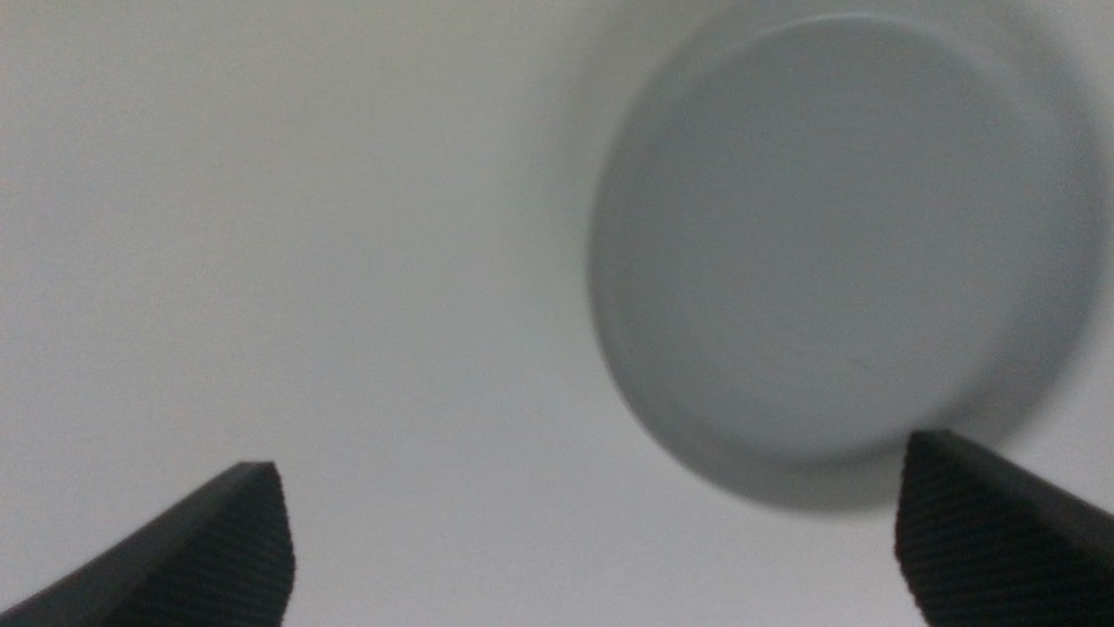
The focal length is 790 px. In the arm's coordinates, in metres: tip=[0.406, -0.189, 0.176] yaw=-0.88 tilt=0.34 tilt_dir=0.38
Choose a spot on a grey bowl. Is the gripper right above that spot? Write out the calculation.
Grey bowl: pixel (836, 244)
Where the gripper would land: (525, 369)
Offset right in the image ≈ 0.118 m
Offset up in the image ≈ 0.040 m
Image right, in the arm's axes = (cos(yaw), sin(yaw)) = (cos(-0.88), sin(-0.88)) = (0.637, -0.771)
Image up, in the arm's axes = (-sin(yaw), cos(yaw)) = (0.771, 0.637)
Move = offset right × image right + offset up × image up = 0.118 × (0.637, -0.771) + 0.040 × (0.771, 0.637) = (0.106, -0.065) m
Goal = tip + move = (0.406, -0.189) + (0.106, -0.065) = (0.512, -0.254) m
Length of the move = √(0.106² + (-0.065)²) = 0.124 m
Lined up (within 0.02 m)? 0.124 ≥ 0.02, so no
